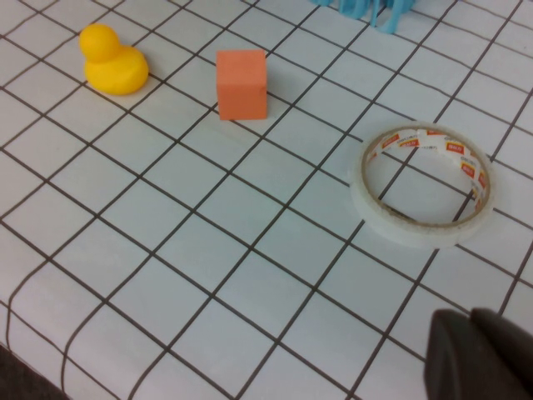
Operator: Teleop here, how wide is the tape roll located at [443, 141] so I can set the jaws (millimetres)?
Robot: 93 mm.
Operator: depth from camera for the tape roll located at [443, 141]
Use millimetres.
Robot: 365 mm.
